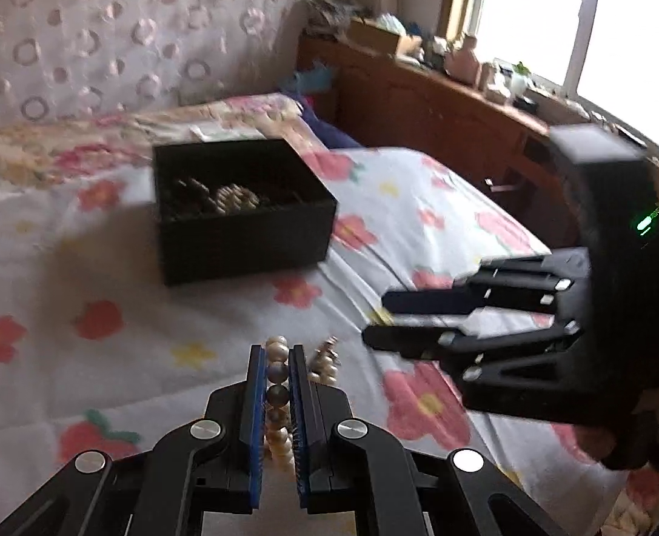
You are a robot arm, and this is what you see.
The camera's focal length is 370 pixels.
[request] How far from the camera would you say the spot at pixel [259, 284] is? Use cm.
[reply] 26.9cm
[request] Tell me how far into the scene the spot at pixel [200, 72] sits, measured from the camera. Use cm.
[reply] 180.5cm
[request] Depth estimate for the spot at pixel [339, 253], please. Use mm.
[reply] 316mm
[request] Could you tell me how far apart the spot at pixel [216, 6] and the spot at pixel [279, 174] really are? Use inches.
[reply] 74.5in
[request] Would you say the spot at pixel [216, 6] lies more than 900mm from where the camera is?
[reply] yes
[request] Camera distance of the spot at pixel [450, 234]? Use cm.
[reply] 37.7cm
